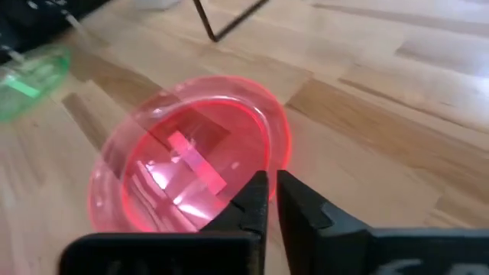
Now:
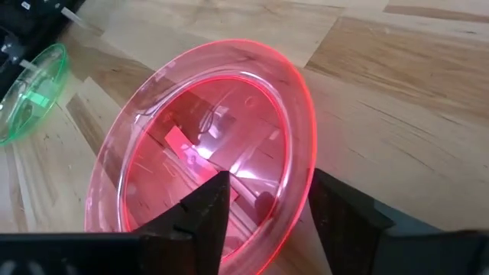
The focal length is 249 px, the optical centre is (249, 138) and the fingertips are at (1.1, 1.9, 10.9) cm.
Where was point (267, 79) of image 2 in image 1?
[258, 110]
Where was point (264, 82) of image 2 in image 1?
[256, 111]
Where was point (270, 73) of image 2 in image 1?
[261, 106]
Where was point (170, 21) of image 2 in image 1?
[179, 51]
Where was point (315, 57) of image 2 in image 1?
[292, 100]
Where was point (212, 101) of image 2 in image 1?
[212, 118]
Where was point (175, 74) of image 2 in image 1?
[182, 94]
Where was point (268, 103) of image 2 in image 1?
[256, 125]
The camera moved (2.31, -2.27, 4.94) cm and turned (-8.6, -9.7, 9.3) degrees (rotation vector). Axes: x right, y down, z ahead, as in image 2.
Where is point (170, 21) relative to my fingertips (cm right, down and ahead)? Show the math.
Same point in image 1: (179, 51)
Lens distortion: small
Without the rotation = (179, 51) rotated by (8.6, 9.7, -9.3) degrees = (203, 21)
Shift in x = 203 - 170 = 33 px
Pixels from centre = 203 - 249 = -46 px
Depth = (focal length * move right - pixels from centre * move ahead) / shift = (249 * 2.31 - (-46) * 4.94) / 33 = (575.19 - (-227.24)) / 33 = 802.43 / 33 = 24.3 cm
Right of the camera = (x - centre x) * depth / focal length = (170 - 249) * 24.3 / 249 = -7.7 cm
Down from the camera = (y - centre y) * depth / focal length = (21 - 138) * 24.3 / 249 = -11.4 cm
From the fingertips = (right, down, depth) - fingertips = (-7.7, -11.4, 24.3) - (1.1, 1.9, 10.9) = (-8.8, -13.3, 13.4) cm
If I closed now, would that point be between the fingertips? no
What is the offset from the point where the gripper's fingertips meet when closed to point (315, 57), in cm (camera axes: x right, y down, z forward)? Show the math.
Same point in image 1: (292, 100)
Lens distortion: small
Without the rotation = (292, 100) rotated by (8.6, 9.7, -9.3) degrees = (329, 47)
Shift in x = 329 - 315 = 14 px
Pixels from centre = 329 - 249 = 80 px
Depth = (focal length * move right - pixels from centre * move ahead) / shift = (249 * 2.31 - 80 * 4.94) / 14 = (575.19 - 395.2) / 14 = 179.99 / 14 = 12.9 cm
Right of the camera = (x - centre x) * depth / focal length = (315 - 249) * 12.9 / 249 = 3.4 cm
Down from the camera = (y - centre y) * depth / focal length = (57 - 138) * 12.9 / 249 = -4.2 cm
From the fingertips = (right, down, depth) - fingertips = (3.4, -4.2, 12.9) - (1.1, 1.9, 10.9) = (2.3, -6.1, 2.0) cm
If I closed now, would that point be between the fingertips? no
